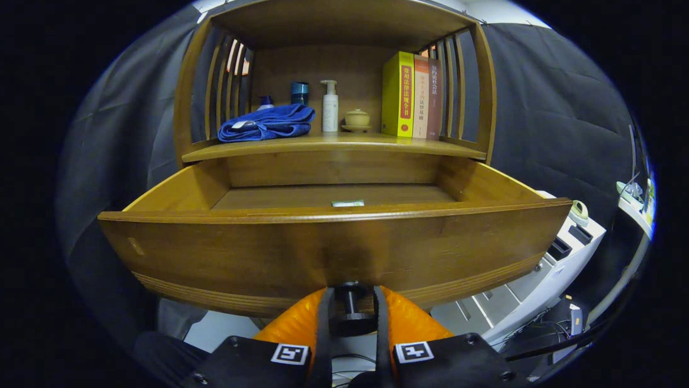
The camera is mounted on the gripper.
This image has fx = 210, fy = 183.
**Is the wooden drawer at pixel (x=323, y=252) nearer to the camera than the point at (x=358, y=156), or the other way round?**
the wooden drawer at pixel (x=323, y=252)

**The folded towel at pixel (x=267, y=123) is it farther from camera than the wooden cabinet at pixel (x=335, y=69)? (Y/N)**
N

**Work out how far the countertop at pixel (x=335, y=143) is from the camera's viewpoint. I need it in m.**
0.310 m

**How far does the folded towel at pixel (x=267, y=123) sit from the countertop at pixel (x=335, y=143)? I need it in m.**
0.167 m

